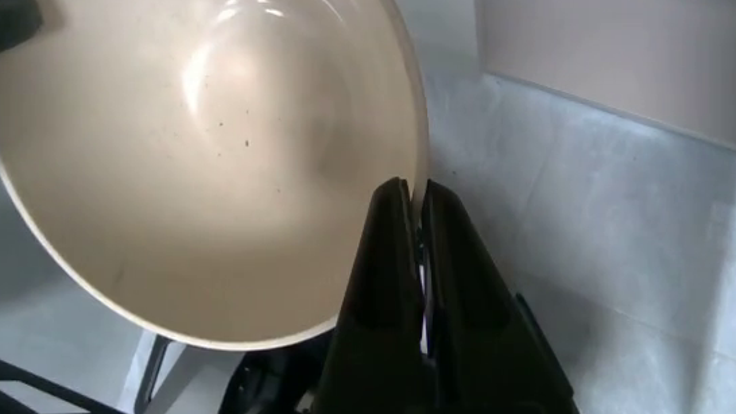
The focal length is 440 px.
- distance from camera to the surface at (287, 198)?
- Estimated at 19.4 centimeters.
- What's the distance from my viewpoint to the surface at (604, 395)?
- The camera is 64.7 centimeters from the surface at (604, 395).
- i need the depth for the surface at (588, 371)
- The camera is 65.4 centimeters from the surface at (588, 371).
